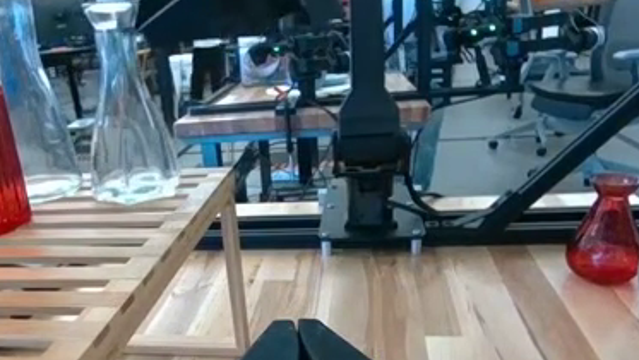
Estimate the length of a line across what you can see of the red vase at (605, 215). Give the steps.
Physical span: about 10.8 cm
Endpoints: (605, 174), (605, 283)
Span in pixels = 283 - 174 = 109 px
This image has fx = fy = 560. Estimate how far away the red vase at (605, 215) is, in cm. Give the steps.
Depth = focal length * physical span / span in pixels = 560 * 10.8 / 109 = 55.5 cm
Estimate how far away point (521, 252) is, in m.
0.64
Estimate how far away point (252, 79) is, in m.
2.22
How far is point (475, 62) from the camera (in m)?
1.81
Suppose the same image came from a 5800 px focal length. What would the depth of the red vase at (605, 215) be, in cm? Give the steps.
Depth = focal length * physical span / span in pixels = 5800 * 10.8 / 109 = 574.7 cm
